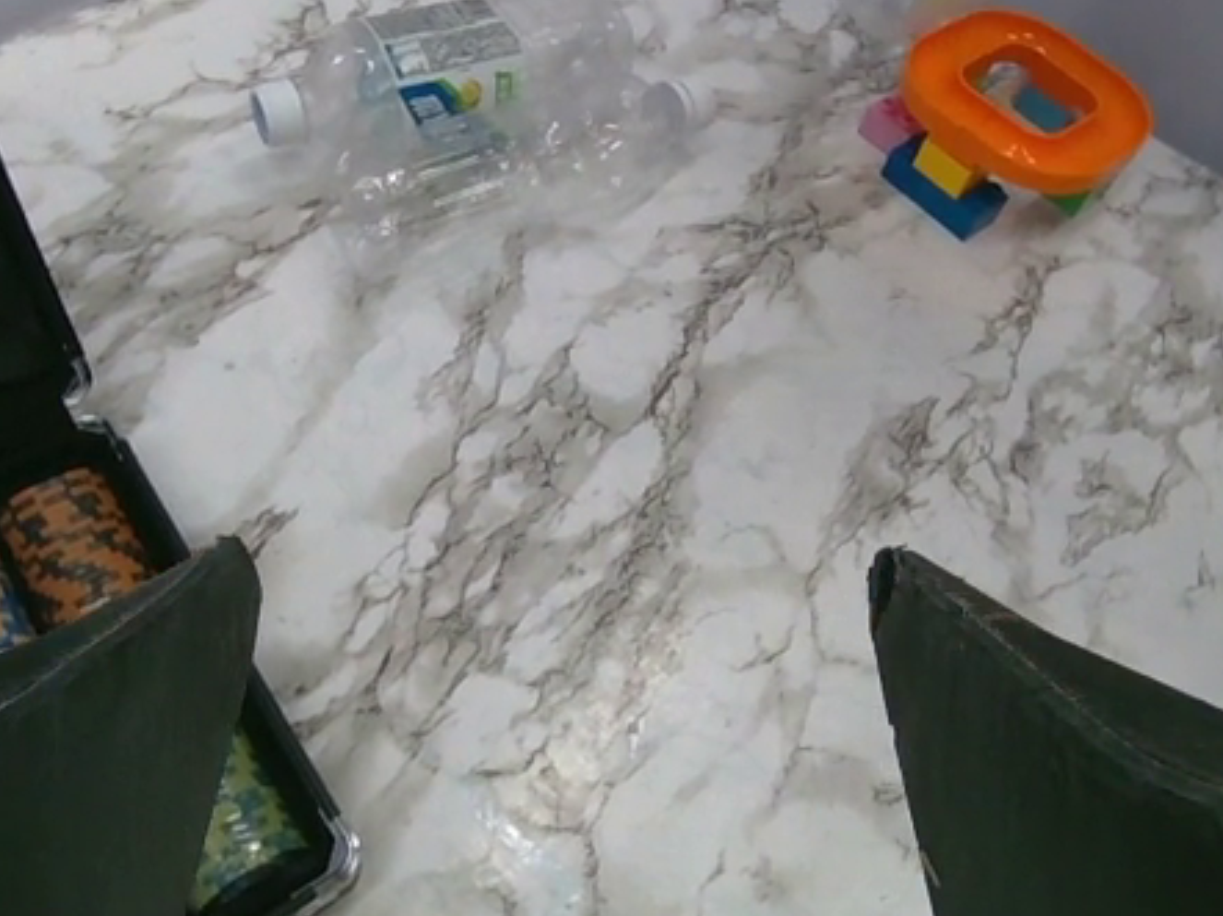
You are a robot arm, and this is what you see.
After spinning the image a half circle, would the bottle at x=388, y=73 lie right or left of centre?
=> right
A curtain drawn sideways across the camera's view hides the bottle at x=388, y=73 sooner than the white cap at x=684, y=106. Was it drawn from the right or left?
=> left
